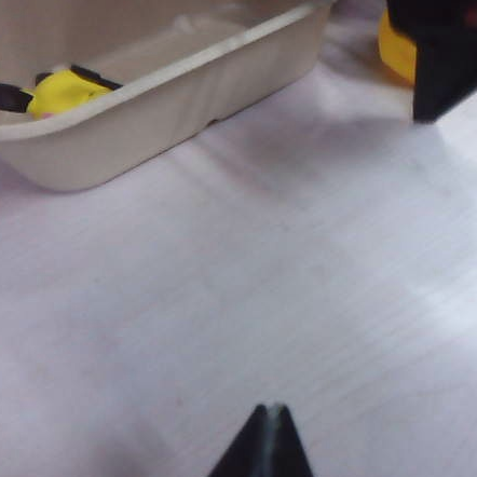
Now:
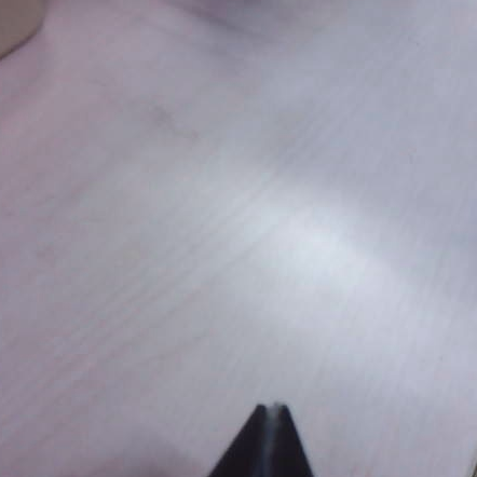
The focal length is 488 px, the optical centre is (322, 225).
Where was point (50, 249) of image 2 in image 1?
[321, 269]
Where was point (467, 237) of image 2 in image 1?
out of view
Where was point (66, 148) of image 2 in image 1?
[335, 181]
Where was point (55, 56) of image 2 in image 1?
[327, 96]
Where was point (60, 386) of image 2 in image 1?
[330, 397]
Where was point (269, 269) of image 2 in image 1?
out of view
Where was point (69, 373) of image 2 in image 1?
[337, 387]
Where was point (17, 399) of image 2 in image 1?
[293, 398]
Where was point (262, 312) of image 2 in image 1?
out of view
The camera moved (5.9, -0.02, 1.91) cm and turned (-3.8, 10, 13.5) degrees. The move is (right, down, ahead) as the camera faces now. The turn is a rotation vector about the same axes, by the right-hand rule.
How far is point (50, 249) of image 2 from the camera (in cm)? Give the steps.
In image 1: (321, 269)
Lens distortion: small
With the camera's turn undone = (321, 269) rotated by (3.8, -10, -13.5) degrees = (243, 246)
Disparity in x = 243 - 50 = 193 px
Pixels from centre = 243 - 322 = -79 px
Depth = (focal length * move right - pixels from centre * move ahead) / disparity = (488 * 5.9 - (-79) * 1.91) / 193 = (2879.2 - (-150.89)) / 193 = 3030.09 / 193 = 15.7 cm
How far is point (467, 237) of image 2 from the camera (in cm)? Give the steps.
In image 1: out of view, so can't triangulate
Depth by eye: about 16.4 cm
